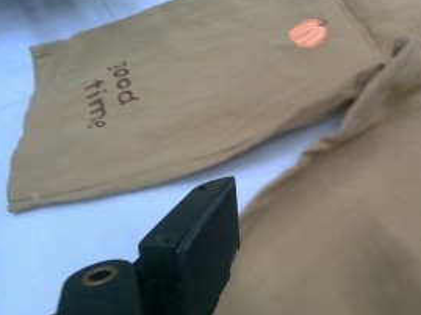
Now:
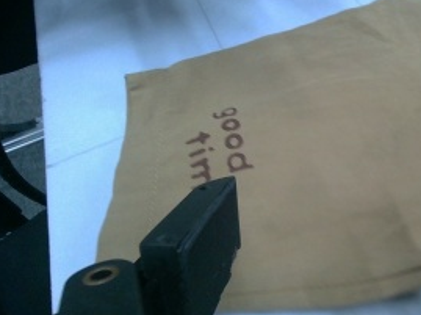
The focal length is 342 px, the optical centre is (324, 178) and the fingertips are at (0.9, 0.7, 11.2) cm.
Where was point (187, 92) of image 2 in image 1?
[84, 55]
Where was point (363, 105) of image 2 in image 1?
[226, 45]
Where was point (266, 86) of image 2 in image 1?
[151, 43]
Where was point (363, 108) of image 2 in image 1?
[226, 48]
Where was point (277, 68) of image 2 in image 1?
[160, 29]
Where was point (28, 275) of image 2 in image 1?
out of view
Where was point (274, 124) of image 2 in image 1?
[156, 67]
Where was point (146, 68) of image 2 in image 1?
[48, 40]
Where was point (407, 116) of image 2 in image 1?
[258, 48]
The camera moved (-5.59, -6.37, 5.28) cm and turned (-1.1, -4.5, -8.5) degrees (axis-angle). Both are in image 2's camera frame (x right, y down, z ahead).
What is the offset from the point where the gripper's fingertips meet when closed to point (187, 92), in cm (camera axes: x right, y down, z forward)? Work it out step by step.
Same point in image 1: (84, 55)
Lens distortion: small
Without the rotation = (84, 55) rotated by (1.1, 4.5, 8.5) degrees = (140, 23)
Disparity in y = 23 - 92 = -69 px
Pixels from centre = 23 - 178 = -155 px
Depth = (focal length * move down - pixels from centre * move ahead) / disparity = (342 * (-6.37) - (-155) * 5.28) / (-69) = (-2178.54 - (-818.4)) / (-69) = -1360.14 / (-69) = 19.7 cm
Right of the camera = (x - centre x) * depth / focal length = (187 - 324) * 19.7 / 342 = -7.9 cm
Down from the camera = (y - centre y) * depth / focal length = (92 - 178) * 19.7 / 342 = -5.0 cm
Offset = (right, down, depth) - fingertips = (-7.9, -5.0, 19.7) - (0.9, 0.7, 11.2) = (-8.8, -5.7, 8.5) cm
Between the fingers? no
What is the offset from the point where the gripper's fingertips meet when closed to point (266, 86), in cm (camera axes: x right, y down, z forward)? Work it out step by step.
Same point in image 1: (151, 43)
Lens distortion: small
Without the rotation = (151, 43) rotated by (1.1, 4.5, 8.5) degrees = (204, 18)
Disparity in y = 18 - 86 = -68 px
Pixels from centre = 18 - 178 = -160 px
Depth = (focal length * move down - pixels from centre * move ahead) / disparity = (342 * (-6.37) - (-160) * 5.28) / (-68) = (-2178.54 - (-844.8)) / (-68) = -1333.74 / (-68) = 19.6 cm
Right of the camera = (x - centre x) * depth / focal length = (266 - 324) * 19.6 / 342 = -3.3 cm
Down from the camera = (y - centre y) * depth / focal length = (86 - 178) * 19.6 / 342 = -5.3 cm
Offset = (right, down, depth) - fingertips = (-3.3, -5.3, 19.6) - (0.9, 0.7, 11.2) = (-4.2, -6.0, 8.4) cm
Between the fingers? no
